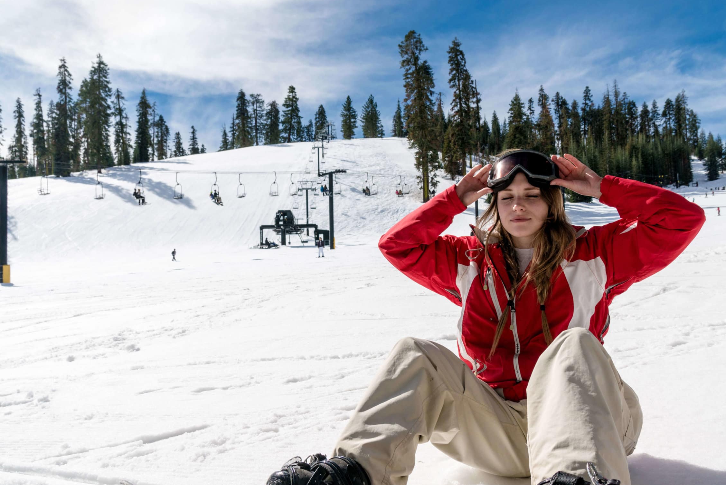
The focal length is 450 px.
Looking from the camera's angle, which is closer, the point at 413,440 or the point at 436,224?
the point at 413,440

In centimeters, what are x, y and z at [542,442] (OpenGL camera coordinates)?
(53, -59, -131)

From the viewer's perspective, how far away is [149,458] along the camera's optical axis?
2147 millimetres

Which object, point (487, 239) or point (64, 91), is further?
point (64, 91)

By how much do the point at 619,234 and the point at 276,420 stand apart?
2.02m

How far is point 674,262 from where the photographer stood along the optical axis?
8.98 m

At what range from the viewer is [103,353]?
4.41m

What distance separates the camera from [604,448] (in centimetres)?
122

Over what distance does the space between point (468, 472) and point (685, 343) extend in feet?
9.22

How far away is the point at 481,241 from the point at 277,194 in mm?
33316

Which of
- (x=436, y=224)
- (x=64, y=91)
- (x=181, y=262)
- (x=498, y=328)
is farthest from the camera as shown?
(x=64, y=91)

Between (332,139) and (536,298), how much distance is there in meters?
68.9

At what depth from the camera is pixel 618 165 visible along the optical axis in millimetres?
59107

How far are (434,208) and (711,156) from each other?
91.1 m

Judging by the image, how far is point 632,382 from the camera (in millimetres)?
2891

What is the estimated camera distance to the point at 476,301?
194 centimetres

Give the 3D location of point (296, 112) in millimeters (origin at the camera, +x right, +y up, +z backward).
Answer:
(-10372, 20185, -71069)

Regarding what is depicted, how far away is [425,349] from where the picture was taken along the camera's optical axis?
1575mm

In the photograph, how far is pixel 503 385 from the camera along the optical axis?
177cm

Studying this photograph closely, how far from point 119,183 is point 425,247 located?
41416mm

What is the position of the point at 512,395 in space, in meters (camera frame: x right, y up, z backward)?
(0.58, -0.59, -1.74)

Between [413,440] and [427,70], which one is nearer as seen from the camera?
[413,440]

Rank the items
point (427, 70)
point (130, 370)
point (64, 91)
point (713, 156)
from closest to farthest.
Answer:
point (130, 370) < point (427, 70) < point (64, 91) < point (713, 156)
